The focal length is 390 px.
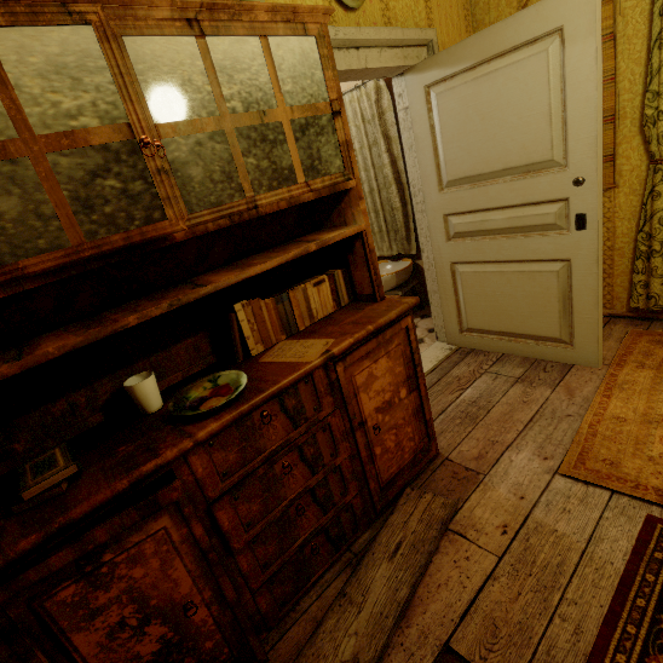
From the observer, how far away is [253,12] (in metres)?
1.35

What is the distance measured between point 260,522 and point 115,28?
1665 millimetres

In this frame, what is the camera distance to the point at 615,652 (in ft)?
4.08

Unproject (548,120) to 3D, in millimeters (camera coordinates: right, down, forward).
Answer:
(1203, -1170, 2185)

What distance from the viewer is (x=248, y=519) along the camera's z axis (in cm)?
142

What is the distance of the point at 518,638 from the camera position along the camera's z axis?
1.35 m

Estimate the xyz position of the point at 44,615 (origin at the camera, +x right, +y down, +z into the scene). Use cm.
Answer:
(-77, 76, 101)

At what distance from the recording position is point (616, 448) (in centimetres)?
196

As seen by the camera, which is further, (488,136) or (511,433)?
(488,136)

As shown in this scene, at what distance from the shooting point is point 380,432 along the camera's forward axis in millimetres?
1876

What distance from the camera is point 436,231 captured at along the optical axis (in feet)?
9.81

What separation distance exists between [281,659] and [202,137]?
1915 millimetres

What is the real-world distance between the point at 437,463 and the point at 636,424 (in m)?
1.05

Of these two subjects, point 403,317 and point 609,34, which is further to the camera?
point 609,34

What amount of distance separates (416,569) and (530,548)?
18.7 inches

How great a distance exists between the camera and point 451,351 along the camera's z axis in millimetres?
3267

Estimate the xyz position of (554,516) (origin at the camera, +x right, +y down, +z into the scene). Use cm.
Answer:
(98, 81, 173)

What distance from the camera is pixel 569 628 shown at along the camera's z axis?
52.7 inches

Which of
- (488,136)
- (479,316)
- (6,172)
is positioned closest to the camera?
(6,172)

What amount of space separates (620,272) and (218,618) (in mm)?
3397

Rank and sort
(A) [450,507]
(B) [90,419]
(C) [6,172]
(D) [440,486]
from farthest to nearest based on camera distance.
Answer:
(D) [440,486] → (A) [450,507] → (B) [90,419] → (C) [6,172]

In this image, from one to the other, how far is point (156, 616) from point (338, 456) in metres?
0.83

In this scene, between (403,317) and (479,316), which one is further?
(479,316)
